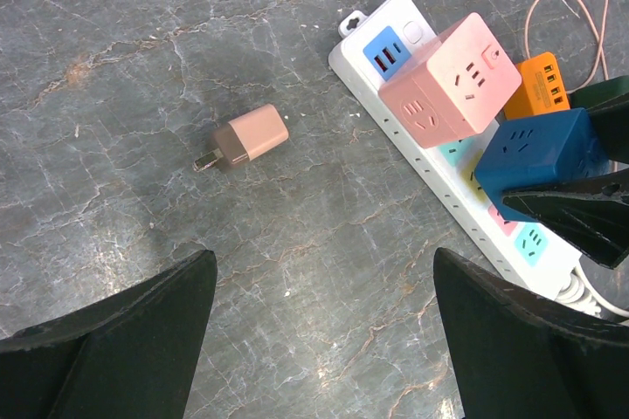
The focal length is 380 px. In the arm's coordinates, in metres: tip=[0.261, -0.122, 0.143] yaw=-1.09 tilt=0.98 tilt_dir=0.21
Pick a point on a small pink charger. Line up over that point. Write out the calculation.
Small pink charger: pixel (446, 93)
Where the gripper would land: (255, 244)
Offset right in the picture ≈ 0.099 m
Offset up in the picture ≈ 0.094 m
Picture right, in the arm's axes = (cos(yaw), sin(yaw)) = (cos(-1.09), sin(-1.09)) = (0.462, -0.887)
Picture up, in the arm's axes = (-sin(yaw), cos(yaw)) = (0.887, 0.462)
Move = offset right * picture right + offset up * picture up = 0.099 * (0.462, -0.887) + 0.094 * (0.887, 0.462) = (0.129, -0.044) m
New position = tip + move = (0.261, -0.122) + (0.129, -0.044) = (0.390, -0.166) m
Length of the move = sqrt(0.129^2 + (-0.044)^2) = 0.136 m
Lined up to begin with (within 0.02 m)? 0.136 >= 0.02, so no
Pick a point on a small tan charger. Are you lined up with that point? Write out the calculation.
Small tan charger: pixel (253, 133)
Where the gripper would land: (255, 244)
Offset right in the picture ≈ -0.010 m
Offset up in the picture ≈ 0.071 m
Picture right, in the arm's axes = (cos(yaw), sin(yaw)) = (cos(-1.09), sin(-1.09)) = (0.462, -0.887)
Picture up, in the arm's axes = (-sin(yaw), cos(yaw)) = (0.887, 0.462)
Move = offset right * picture right + offset up * picture up = -0.010 * (0.462, -0.887) + 0.071 * (0.887, 0.462) = (0.058, 0.042) m
New position = tip + move = (0.261, -0.122) + (0.058, 0.042) = (0.319, -0.080) m
Length of the move = sqrt(0.058^2 + 0.042^2) = 0.072 m
Lined up (within 0.02 m)? 0.072 >= 0.02, so no
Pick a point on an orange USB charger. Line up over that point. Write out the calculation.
Orange USB charger: pixel (539, 98)
Where the gripper would land: (255, 244)
Offset right in the picture ≈ 0.254 m
Offset up in the picture ≈ 0.129 m
Picture right, in the arm's axes = (cos(yaw), sin(yaw)) = (cos(-1.09), sin(-1.09)) = (0.462, -0.887)
Picture up, in the arm's axes = (-sin(yaw), cos(yaw)) = (0.887, 0.462)
Move = offset right * picture right + offset up * picture up = 0.254 * (0.462, -0.887) + 0.129 * (0.887, 0.462) = (0.232, -0.166) m
New position = tip + move = (0.261, -0.122) + (0.232, -0.166) = (0.493, -0.288) m
Length of the move = sqrt(0.232^2 + (-0.166)^2) = 0.285 m
Lined up to begin with (within 0.02 m)? 0.285 >= 0.02, so no
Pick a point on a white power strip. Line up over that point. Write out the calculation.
White power strip: pixel (534, 259)
Where the gripper would land: (255, 244)
Offset right in the picture ≈ 0.247 m
Offset up in the picture ≈ -0.019 m
Picture right, in the arm's axes = (cos(yaw), sin(yaw)) = (cos(-1.09), sin(-1.09)) = (0.462, -0.887)
Picture up, in the arm's axes = (-sin(yaw), cos(yaw)) = (0.887, 0.462)
Move = offset right * picture right + offset up * picture up = 0.247 * (0.462, -0.887) + (-0.019) * (0.887, 0.462) = (0.097, -0.228) m
New position = tip + move = (0.261, -0.122) + (0.097, -0.228) = (0.358, -0.350) m
Length of the move = sqrt(0.097^2 + (-0.228)^2) = 0.248 m
Lined up to begin with (within 0.02 m)? 0.248 >= 0.02, so no
